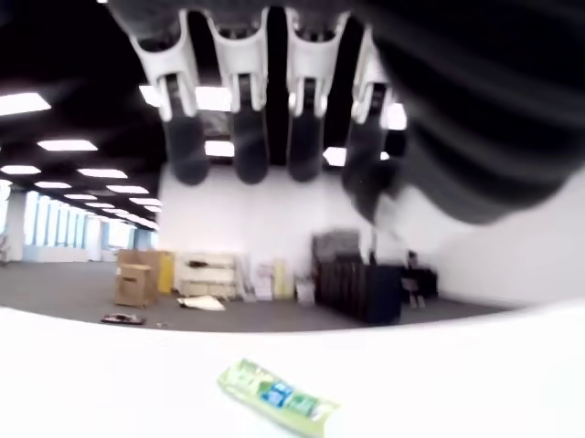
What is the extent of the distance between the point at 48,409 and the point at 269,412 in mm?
149

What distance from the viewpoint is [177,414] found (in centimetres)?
21.6

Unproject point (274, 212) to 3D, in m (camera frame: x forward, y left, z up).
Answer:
(6.777, 0.280, 0.151)

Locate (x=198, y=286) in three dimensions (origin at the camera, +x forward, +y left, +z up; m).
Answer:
(6.279, 1.548, -1.119)

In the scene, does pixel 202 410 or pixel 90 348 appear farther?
pixel 90 348

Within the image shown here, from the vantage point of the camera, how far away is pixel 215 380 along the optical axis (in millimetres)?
292

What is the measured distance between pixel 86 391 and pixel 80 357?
0.295ft

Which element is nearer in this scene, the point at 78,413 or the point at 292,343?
the point at 78,413

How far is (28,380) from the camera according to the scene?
212 millimetres

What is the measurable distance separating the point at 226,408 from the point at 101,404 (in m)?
0.089

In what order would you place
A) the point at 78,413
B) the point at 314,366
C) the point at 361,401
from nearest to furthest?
the point at 78,413
the point at 361,401
the point at 314,366

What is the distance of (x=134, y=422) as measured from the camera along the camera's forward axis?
7.62 inches

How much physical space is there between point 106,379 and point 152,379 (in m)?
0.040

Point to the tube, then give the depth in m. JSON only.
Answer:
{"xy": [279, 401], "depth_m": 0.208}

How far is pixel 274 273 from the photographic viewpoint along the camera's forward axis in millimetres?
6740

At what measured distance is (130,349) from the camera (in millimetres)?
353

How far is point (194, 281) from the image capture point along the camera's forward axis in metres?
6.260

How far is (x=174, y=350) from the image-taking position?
37.1cm
